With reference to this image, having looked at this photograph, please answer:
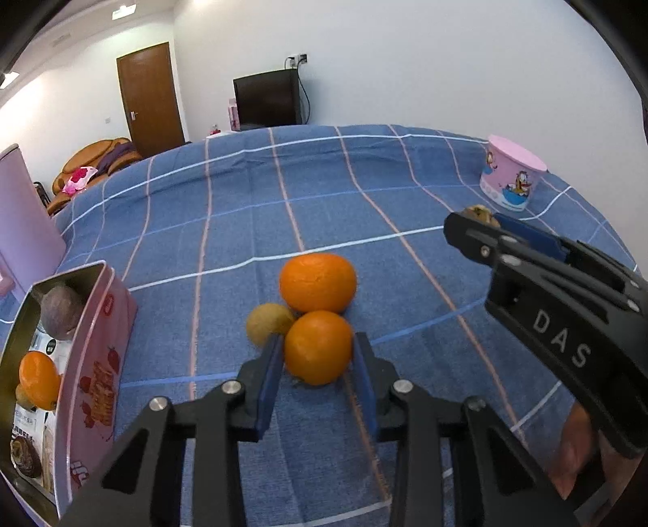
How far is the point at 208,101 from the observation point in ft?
7.299

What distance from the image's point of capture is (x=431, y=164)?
308 millimetres

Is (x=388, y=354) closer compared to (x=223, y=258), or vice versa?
(x=388, y=354)

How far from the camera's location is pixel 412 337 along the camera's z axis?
14.5cm

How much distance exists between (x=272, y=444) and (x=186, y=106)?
4.278 metres

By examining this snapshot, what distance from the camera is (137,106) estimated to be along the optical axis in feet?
7.629

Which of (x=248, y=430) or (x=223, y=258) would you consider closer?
(x=248, y=430)

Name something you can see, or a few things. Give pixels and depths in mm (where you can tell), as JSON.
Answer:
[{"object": "purple-brown fruit", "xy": [59, 310]}, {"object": "small yellow-brown fruit", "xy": [267, 322], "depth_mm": 132}, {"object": "orange fruit", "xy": [39, 377]}]

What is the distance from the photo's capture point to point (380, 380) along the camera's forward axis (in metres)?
0.082

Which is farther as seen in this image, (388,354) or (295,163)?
(295,163)

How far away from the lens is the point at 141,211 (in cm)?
25.8

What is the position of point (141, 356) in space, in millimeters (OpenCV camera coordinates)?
(-123, 56, 136)

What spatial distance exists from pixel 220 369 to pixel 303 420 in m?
0.058

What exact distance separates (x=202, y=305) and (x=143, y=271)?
90mm

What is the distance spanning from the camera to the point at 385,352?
13.9cm

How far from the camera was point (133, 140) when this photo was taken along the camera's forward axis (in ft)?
8.537

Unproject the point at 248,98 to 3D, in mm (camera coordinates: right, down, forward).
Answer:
(-514, -1341, 1459)
